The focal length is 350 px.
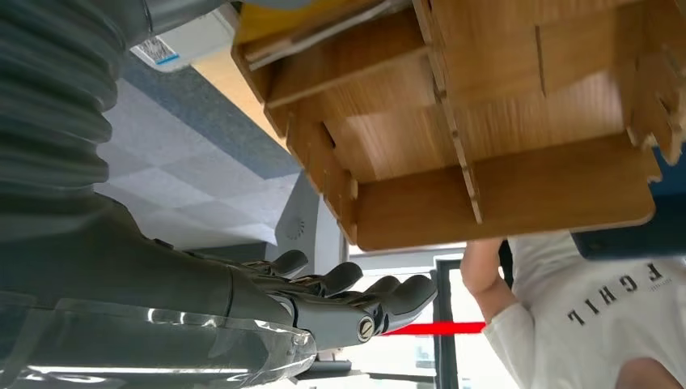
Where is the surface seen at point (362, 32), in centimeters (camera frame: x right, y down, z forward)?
(1.2, -9.4, 19.5)

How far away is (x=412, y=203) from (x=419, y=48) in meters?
0.13

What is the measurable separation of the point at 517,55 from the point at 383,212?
0.14 meters

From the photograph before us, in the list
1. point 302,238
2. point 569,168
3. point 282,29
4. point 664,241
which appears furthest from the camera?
point 302,238

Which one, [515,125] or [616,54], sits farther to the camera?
[515,125]

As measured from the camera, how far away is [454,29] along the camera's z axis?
7.26 inches

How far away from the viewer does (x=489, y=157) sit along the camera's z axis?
0.26m

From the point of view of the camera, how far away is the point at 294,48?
185 millimetres

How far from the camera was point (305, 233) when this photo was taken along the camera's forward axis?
1.30 meters

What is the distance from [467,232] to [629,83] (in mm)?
129

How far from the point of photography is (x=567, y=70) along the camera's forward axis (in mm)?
191

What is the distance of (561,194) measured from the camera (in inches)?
8.87

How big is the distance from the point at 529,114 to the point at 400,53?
0.358ft

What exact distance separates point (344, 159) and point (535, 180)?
0.14m

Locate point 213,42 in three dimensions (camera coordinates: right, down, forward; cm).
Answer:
(-8.6, -10.5, 23.3)

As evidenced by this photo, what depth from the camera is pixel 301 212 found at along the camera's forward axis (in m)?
1.34

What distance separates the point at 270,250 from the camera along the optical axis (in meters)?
2.89

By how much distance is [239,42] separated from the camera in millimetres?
192

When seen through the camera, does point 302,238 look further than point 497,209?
Yes

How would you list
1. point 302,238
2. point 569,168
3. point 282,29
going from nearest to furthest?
point 282,29, point 569,168, point 302,238

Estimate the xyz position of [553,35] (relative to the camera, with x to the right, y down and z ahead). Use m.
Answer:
(0.110, -0.085, 0.180)

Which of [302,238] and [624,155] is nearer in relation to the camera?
[624,155]

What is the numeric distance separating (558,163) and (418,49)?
136 millimetres
